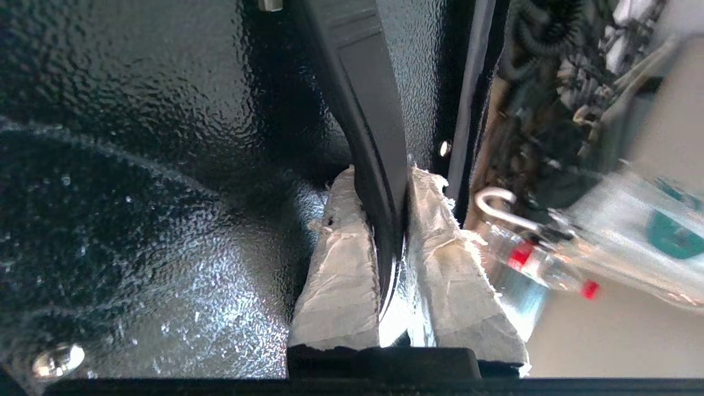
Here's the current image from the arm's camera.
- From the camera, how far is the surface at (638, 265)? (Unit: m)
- 0.550 meters
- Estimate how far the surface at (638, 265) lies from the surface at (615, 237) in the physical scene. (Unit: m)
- 0.062 meters
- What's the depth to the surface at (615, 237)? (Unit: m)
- 0.543 meters
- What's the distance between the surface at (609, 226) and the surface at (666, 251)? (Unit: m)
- 0.078 meters
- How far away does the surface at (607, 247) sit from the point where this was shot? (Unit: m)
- 0.553 meters
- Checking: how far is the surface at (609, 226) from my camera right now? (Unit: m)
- 0.549 meters
